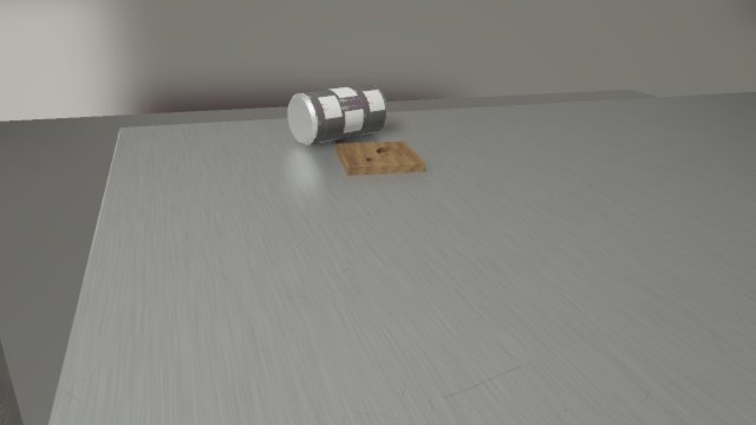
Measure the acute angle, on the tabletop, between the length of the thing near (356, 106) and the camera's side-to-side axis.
About 40 degrees
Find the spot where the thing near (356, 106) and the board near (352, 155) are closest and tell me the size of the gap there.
About 0.9 inches
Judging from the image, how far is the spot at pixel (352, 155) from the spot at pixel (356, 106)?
About 3.9 inches
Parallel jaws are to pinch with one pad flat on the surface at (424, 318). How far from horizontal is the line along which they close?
About 90 degrees
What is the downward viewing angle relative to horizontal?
About 23 degrees
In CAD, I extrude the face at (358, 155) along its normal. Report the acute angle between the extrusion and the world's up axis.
About 0 degrees
